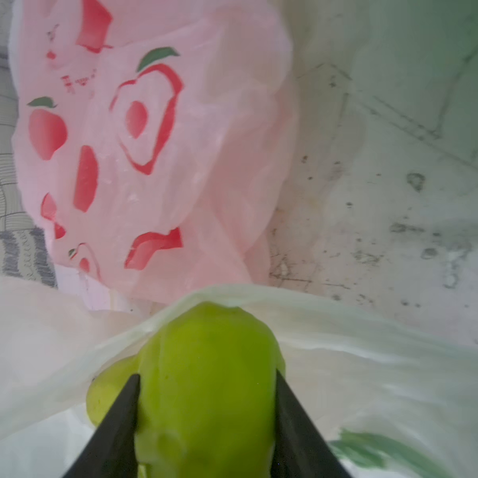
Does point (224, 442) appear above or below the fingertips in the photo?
Below.
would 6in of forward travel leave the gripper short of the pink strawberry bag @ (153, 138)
No.
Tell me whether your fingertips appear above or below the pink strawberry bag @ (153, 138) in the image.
Below.
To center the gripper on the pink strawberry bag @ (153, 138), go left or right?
left
